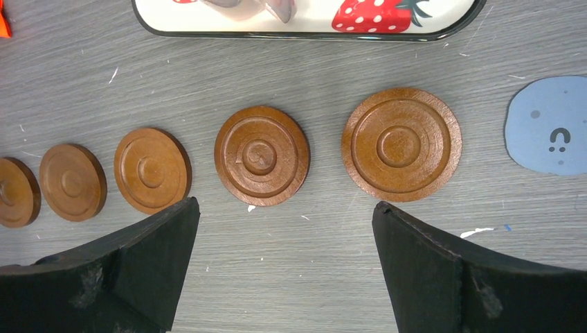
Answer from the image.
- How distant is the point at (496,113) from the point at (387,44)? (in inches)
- 4.6 inches.
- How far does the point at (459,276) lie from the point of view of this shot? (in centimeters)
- 7.4 centimeters.
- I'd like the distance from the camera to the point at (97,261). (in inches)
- 2.9 inches.
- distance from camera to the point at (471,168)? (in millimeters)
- 281 millimeters.
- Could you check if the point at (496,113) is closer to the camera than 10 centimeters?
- No.
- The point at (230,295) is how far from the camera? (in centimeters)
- 37.9 centimeters.
